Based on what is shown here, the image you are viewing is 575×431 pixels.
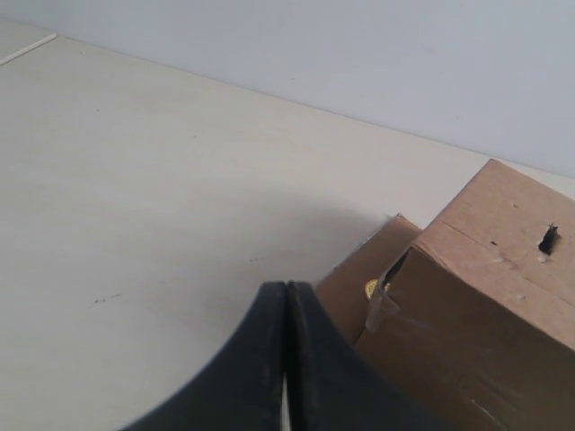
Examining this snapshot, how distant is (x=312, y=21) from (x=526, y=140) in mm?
367

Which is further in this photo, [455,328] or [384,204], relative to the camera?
[384,204]

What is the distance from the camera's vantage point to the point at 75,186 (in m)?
0.406

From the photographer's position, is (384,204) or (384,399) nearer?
(384,399)

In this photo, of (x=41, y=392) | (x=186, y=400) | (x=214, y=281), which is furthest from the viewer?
(x=214, y=281)

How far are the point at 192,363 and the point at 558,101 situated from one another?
0.613 m

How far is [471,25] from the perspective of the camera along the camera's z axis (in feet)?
1.919

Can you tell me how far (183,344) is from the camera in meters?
0.302

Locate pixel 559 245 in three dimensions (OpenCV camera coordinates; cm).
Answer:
(19.1, 3.5, 31.3)

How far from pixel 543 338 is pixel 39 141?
45.6cm

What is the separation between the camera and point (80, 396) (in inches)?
10.26

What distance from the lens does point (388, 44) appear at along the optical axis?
2.005 feet

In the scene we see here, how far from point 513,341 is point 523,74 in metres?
0.480

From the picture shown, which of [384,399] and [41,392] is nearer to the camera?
[384,399]

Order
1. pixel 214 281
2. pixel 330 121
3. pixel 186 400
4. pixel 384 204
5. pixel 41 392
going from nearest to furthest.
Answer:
1. pixel 186 400
2. pixel 41 392
3. pixel 214 281
4. pixel 384 204
5. pixel 330 121

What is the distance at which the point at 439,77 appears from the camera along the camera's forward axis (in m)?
0.631

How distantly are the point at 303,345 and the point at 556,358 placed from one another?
8.98 inches

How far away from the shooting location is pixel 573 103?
2.073 feet

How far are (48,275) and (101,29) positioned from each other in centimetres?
44.8

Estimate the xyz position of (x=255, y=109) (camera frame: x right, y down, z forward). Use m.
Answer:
(-0.042, -0.120, 0.620)

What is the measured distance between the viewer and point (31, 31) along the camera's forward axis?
64.4 cm

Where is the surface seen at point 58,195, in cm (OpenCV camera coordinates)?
(-19.9, 0.0, 39.1)

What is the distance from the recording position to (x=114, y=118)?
515 mm
